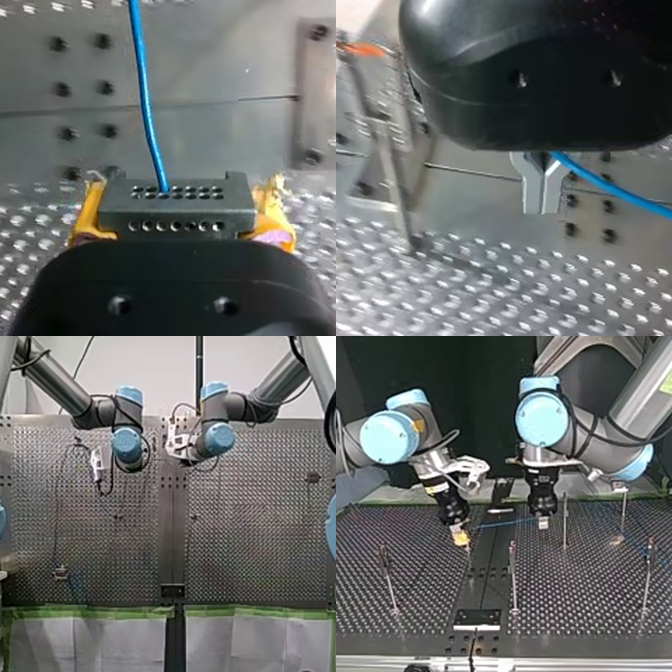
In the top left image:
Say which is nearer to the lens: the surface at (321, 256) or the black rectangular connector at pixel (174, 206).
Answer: black rectangular connector at pixel (174, 206)
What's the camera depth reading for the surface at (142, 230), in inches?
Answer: 4.8
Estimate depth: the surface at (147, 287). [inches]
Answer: 3.0
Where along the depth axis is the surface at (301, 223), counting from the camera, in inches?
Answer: 11.9
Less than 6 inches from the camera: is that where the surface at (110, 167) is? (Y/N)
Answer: N.
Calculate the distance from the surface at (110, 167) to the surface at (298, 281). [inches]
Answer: 9.5
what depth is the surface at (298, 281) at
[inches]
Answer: 3.1
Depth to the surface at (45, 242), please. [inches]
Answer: 13.0
